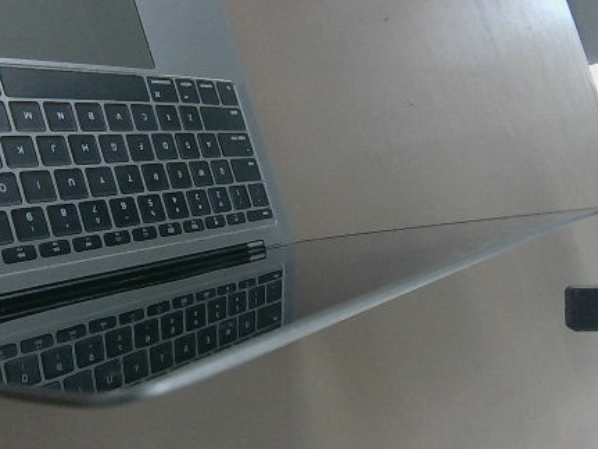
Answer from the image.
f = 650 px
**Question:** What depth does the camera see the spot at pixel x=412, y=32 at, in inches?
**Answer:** 28.9 inches

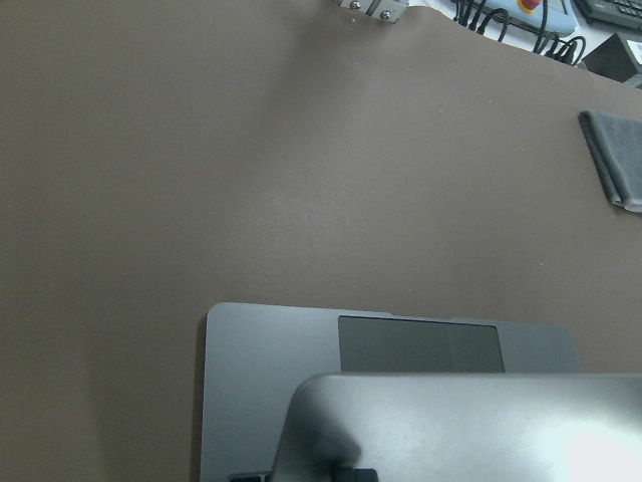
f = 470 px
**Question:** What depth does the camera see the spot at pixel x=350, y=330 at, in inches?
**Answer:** 13.3 inches

